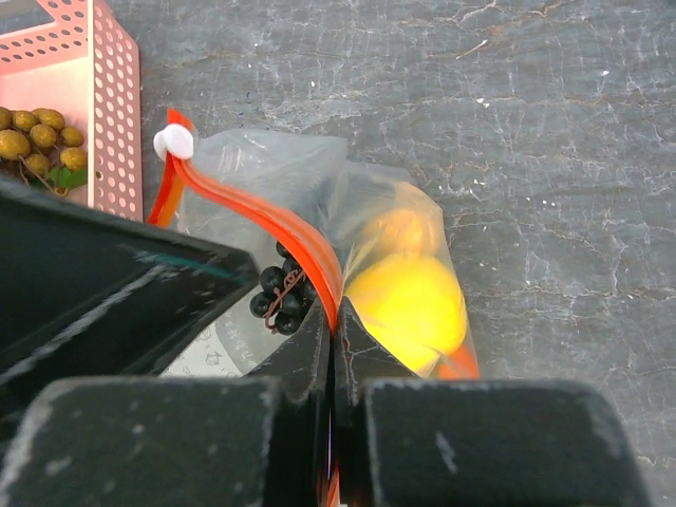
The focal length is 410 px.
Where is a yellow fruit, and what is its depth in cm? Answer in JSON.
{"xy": [15, 147], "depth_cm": 38.1}
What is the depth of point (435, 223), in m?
0.36
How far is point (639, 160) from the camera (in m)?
0.35
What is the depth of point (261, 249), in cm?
38.7
